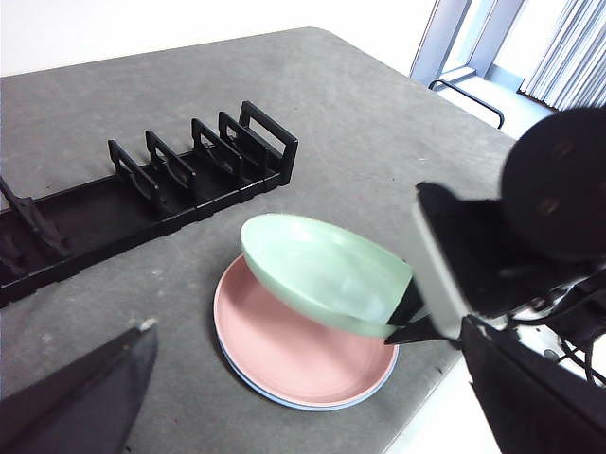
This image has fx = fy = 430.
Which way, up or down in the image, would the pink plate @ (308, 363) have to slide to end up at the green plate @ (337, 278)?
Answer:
up
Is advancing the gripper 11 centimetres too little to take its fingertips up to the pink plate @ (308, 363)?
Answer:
Yes
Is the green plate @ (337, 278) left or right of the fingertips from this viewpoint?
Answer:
right
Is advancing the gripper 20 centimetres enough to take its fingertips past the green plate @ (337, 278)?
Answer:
No
